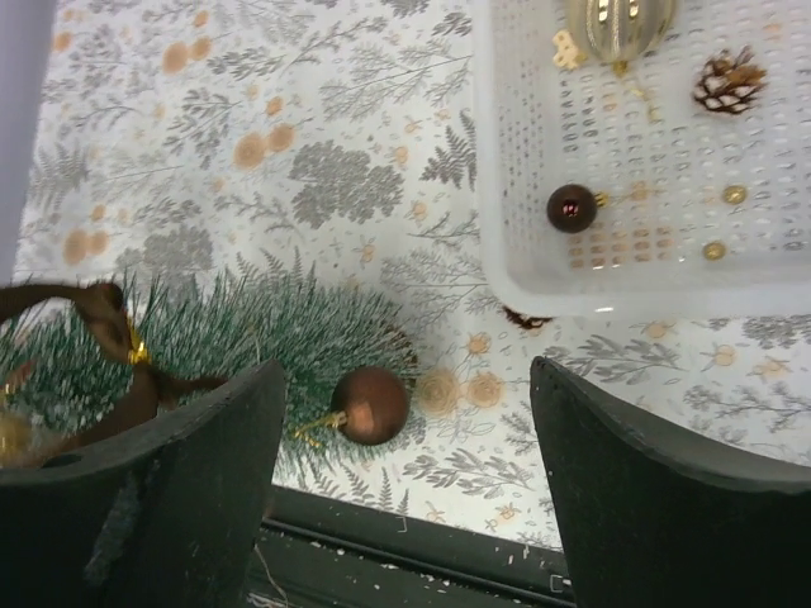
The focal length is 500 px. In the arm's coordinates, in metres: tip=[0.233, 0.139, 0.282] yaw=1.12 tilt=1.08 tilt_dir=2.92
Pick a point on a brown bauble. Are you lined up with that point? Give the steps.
Brown bauble: pixel (373, 398)
Where the gripper would land if lowered straight down: (541, 384)
Error right in the picture ~ -0.073 m
Error up in the picture ~ -0.008 m
Picture right, in the arm's axes = (cos(yaw), sin(yaw)) = (cos(1.12), sin(1.12)) = (0.436, 0.900)
Picture up, in the arm's axes = (-sin(yaw), cos(yaw)) = (-0.900, 0.436)
Move = error right * picture right + error up * picture up = -0.073 * (0.436, 0.900) + (-0.008) * (-0.900, 0.436) = (-0.025, -0.069) m
Goal = tip + move = (0.233, 0.139) + (-0.025, -0.069) = (0.208, 0.070) m
Distance to move = sqrt((-0.025)**2 + (-0.069)**2) = 0.073 m
Lined up (within 0.02 m)? 0.073 >= 0.02, so no
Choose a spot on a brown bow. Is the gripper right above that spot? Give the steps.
Brown bow: pixel (96, 303)
Where the gripper would land if lowered straight down: (541, 384)
Error right in the picture ~ -0.108 m
Error up in the picture ~ 0.026 m
Picture right, in the arm's axes = (cos(yaw), sin(yaw)) = (cos(1.12), sin(1.12)) = (0.436, 0.900)
Picture up, in the arm's axes = (-sin(yaw), cos(yaw)) = (-0.900, 0.436)
Move = error right * picture right + error up * picture up = -0.108 * (0.436, 0.900) + 0.026 * (-0.900, 0.436) = (-0.070, -0.086) m
Goal = tip + move = (0.233, 0.139) + (-0.070, -0.086) = (0.163, 0.053) m
Distance to move = sqrt((-0.070)**2 + (-0.086)**2) = 0.111 m
Lined up (within 0.02 m)? 0.111 >= 0.02, so no
